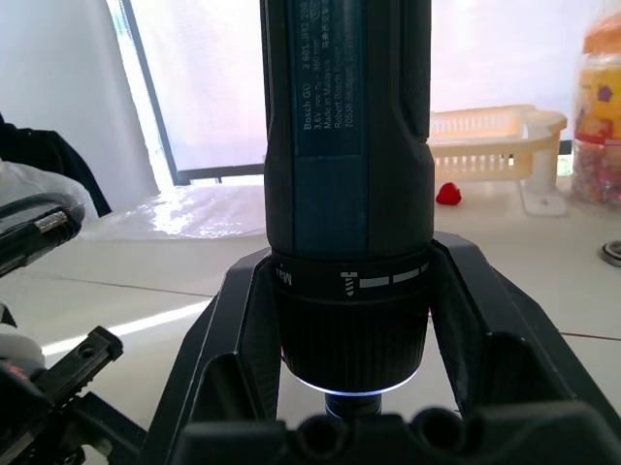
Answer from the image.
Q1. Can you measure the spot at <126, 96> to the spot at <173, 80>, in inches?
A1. 5 in

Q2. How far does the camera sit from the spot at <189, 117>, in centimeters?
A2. 90 cm

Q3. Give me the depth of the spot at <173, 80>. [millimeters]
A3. 876 mm

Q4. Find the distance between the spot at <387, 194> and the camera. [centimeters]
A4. 7 cm

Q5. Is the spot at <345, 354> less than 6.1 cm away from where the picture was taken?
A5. no

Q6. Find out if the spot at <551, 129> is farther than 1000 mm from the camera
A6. no

